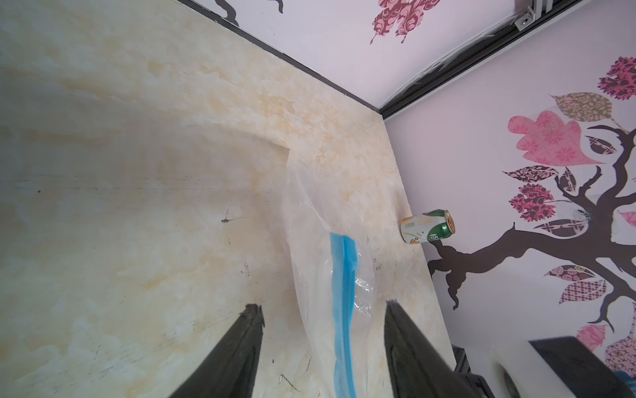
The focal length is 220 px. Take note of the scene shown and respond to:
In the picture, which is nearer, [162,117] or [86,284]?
[86,284]

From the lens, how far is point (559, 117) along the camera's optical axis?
0.52m

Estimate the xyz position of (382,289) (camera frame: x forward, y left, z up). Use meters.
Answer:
(0.448, -0.124, -0.188)

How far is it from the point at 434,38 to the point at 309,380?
73.0 centimetres

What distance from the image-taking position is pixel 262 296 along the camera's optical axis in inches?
10.46

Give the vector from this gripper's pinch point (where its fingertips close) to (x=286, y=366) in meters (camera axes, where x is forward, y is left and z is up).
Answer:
(0.167, 0.041, -0.144)

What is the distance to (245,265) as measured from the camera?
0.26 meters

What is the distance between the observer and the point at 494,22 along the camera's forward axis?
56.8 cm

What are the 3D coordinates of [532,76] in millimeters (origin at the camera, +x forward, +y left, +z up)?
(550, -525, 261)

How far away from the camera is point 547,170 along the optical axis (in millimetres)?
530

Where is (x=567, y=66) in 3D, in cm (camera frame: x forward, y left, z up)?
(51.1, -56.8, 26.5)

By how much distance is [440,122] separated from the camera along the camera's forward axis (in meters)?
0.69

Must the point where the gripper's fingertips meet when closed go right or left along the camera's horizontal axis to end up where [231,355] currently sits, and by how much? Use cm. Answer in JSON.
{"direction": "left", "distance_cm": 2.6}

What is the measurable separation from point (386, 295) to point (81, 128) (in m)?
0.50

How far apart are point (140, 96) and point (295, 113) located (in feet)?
0.77

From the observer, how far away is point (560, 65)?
519 millimetres

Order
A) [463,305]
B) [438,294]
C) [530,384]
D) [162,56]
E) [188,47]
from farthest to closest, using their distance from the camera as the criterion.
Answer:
[438,294] → [463,305] → [188,47] → [162,56] → [530,384]

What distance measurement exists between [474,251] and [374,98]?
0.52 m

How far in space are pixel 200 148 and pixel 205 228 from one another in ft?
0.30

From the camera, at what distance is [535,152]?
0.55m

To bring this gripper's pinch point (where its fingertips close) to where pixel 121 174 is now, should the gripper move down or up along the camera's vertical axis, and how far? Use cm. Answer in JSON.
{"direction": "up", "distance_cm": 6.3}

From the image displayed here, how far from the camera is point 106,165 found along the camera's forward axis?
0.653 ft

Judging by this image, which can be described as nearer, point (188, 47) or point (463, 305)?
point (188, 47)

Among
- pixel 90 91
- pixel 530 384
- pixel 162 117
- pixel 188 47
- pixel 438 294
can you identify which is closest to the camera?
pixel 530 384

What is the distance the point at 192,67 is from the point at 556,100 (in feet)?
2.50

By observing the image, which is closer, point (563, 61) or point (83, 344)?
point (83, 344)

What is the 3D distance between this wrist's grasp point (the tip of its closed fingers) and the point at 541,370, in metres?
0.12
